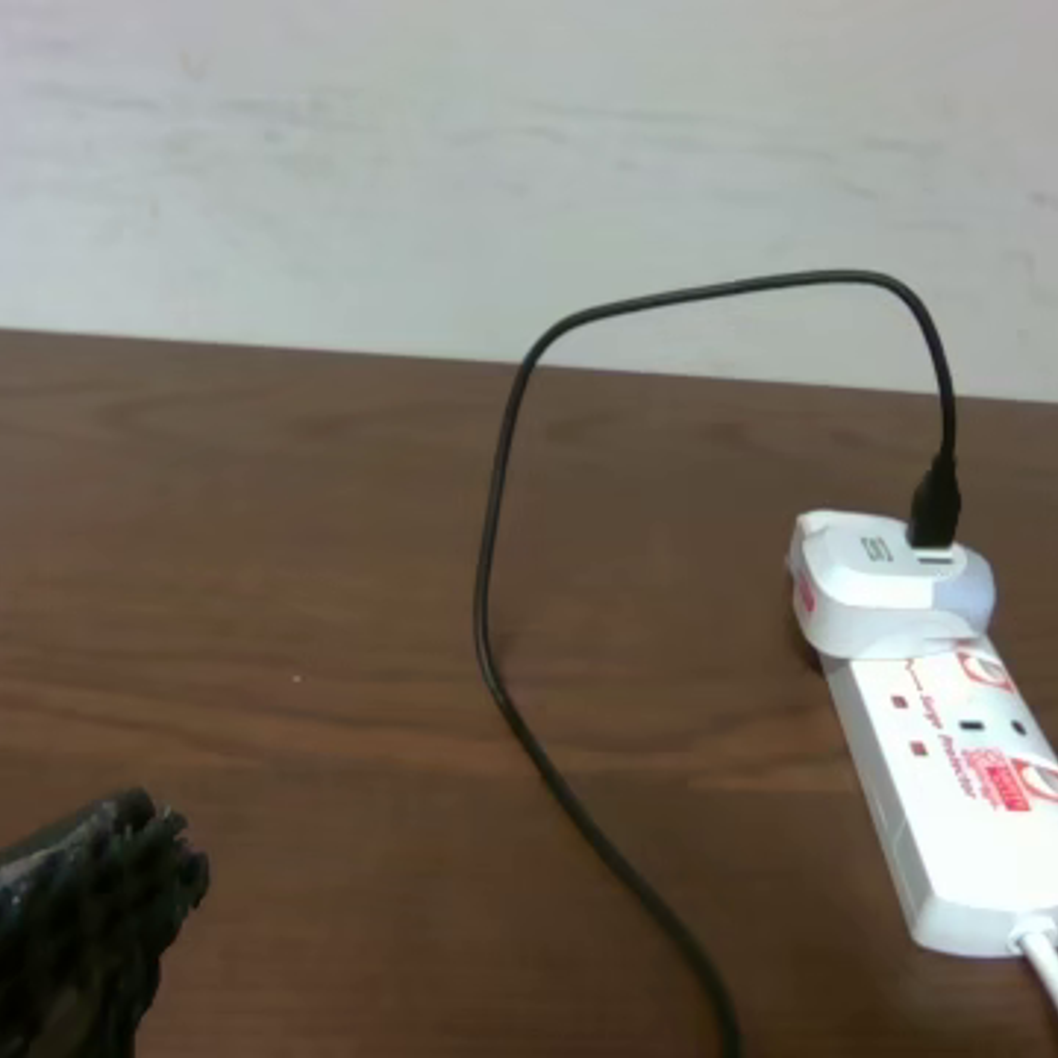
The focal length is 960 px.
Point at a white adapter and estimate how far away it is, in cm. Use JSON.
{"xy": [997, 850], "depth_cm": 27.4}
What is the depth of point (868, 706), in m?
0.326
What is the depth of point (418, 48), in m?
0.525
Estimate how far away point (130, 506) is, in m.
0.438
